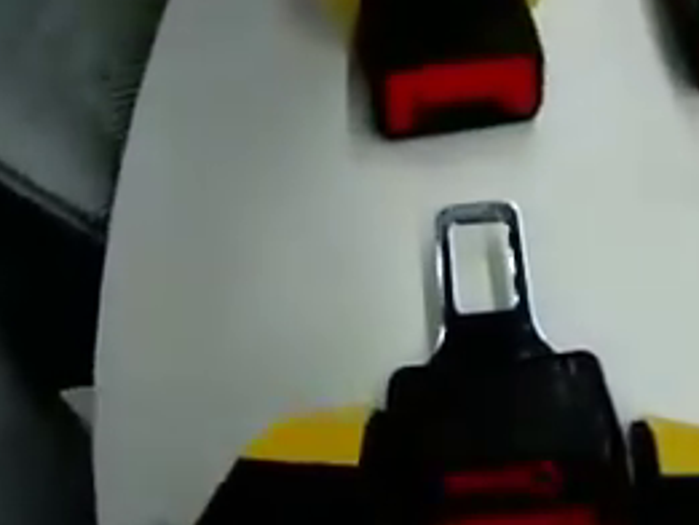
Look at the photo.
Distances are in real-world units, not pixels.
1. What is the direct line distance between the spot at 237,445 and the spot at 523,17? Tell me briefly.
About 14.4 centimetres apart.
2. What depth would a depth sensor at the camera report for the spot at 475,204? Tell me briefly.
Roughly 15.4 centimetres.
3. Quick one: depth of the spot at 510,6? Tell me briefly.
Roughly 15.0 centimetres.
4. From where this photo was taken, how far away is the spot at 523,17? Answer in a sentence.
I'd estimate 14.8 centimetres.
